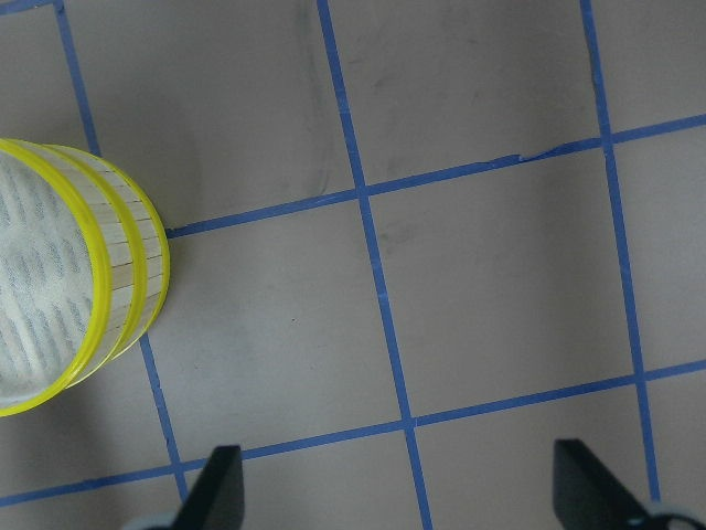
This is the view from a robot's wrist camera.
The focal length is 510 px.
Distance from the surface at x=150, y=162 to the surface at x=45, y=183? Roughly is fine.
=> 10 centimeters
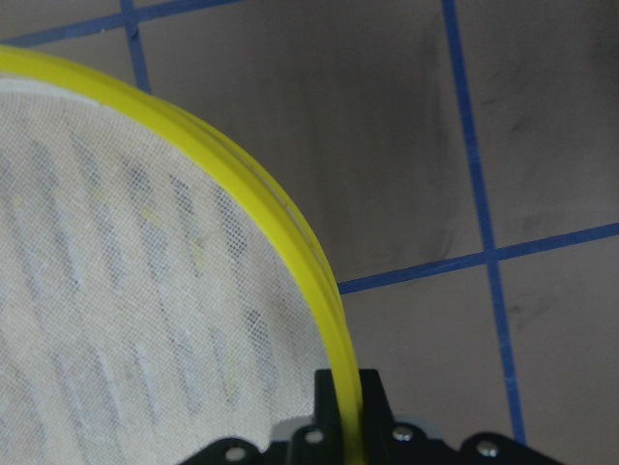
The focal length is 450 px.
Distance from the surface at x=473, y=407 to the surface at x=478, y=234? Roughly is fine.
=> 14 centimeters
